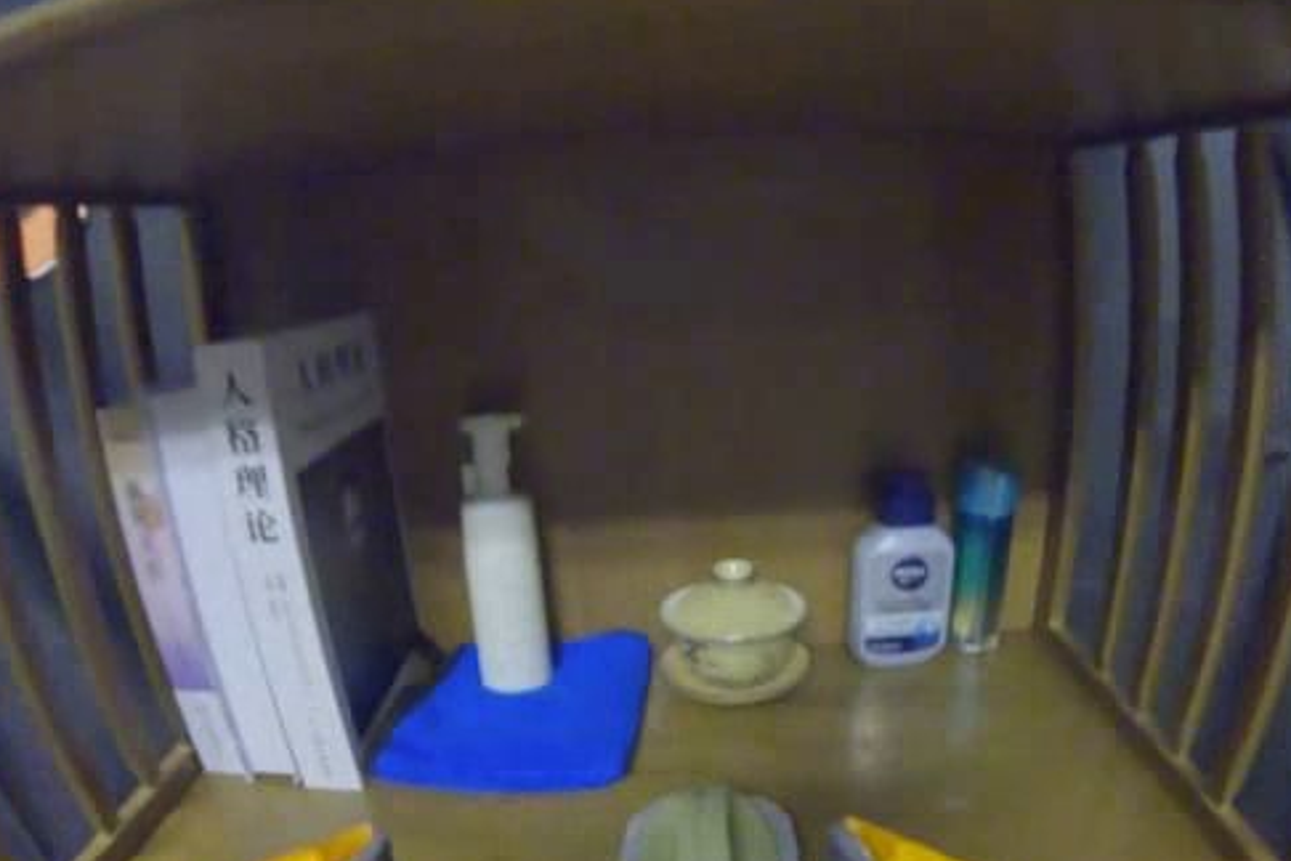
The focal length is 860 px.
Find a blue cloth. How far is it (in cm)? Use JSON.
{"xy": [482, 742], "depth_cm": 42.8}
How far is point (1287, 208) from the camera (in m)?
0.624
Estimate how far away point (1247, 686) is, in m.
0.288
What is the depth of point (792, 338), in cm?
48.1
